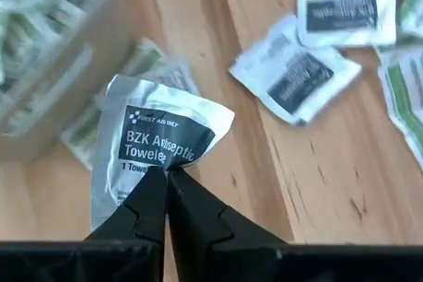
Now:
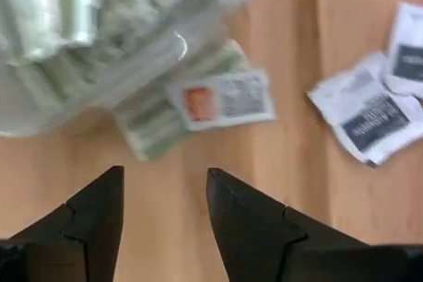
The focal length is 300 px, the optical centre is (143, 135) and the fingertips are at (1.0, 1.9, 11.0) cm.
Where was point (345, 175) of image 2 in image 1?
[283, 140]
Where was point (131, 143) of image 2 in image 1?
[78, 156]
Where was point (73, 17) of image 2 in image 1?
out of view
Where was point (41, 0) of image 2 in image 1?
out of view
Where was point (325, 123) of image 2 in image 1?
[252, 95]
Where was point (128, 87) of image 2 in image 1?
[45, 104]
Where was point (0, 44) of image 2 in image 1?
out of view
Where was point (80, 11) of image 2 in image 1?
out of view
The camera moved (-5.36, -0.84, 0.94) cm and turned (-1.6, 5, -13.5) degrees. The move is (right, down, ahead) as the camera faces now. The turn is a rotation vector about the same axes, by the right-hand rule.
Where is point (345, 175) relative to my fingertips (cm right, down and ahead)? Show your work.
Same point in image 1: (283, 140)
Lens distortion: small
Corrected for the turn = (283, 140) rotated by (1.6, -5, 13.5) degrees = (249, 160)
Shift in x = 249 - 345 = -96 px
Pixels from centre = 249 - 143 = 106 px
Depth = (focal length × move right - pixels from centre × move ahead) / shift = (300 × (-5.36) - 106 × 0.94) / (-96) = (-1608 - 99.64) / (-96) = -1707.64 / (-96) = 17.8 cm
Right of the camera = (x - centre x) × depth / focal length = (345 - 143) × 17.8 / 300 = 12.0 cm
Down from the camera = (y - centre y) × depth / focal length = (175 - 135) × 17.8 / 300 = 2.4 cm
Offset = (right, down, depth) - fingertips = (12.0, 2.4, 17.8) - (1.0, 1.9, 11.0) = (11.0, 0.5, 6.8) cm
Between the fingers? no
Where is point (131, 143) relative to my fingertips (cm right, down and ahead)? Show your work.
Same point in image 1: (78, 156)
Lens distortion: small
Corrected for the turn = (78, 156) rotated by (1.6, -5, 13.5) degrees = (48, 129)
Shift in x = 48 - 131 = -83 px
Pixels from centre = 48 - 143 = -95 px
Depth = (focal length × move right - pixels from centre × move ahead) / shift = (300 × (-5.36) - (-95) × 0.94) / (-83) = (-1608 - (-89.3)) / (-83) = -1518.7 / (-83) = 18.3 cm
Right of the camera = (x - centre x) × depth / focal length = (131 - 143) × 18.3 / 300 = -0.7 cm
Down from the camera = (y - centre y) × depth / focal length = (143 - 135) × 18.3 / 300 = 0.5 cm
Offset = (right, down, depth) - fingertips = (-0.7, 0.5, 18.3) - (1.0, 1.9, 11.0) = (-1.7, -1.4, 7.3) cm
Between the fingers? no
